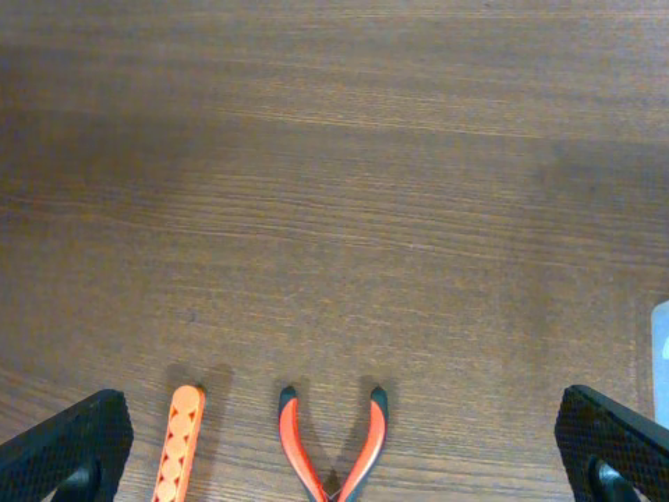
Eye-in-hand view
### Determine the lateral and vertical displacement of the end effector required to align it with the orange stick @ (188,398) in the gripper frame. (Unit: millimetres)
107 mm left and 149 mm down

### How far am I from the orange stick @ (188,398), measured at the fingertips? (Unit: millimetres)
242 mm

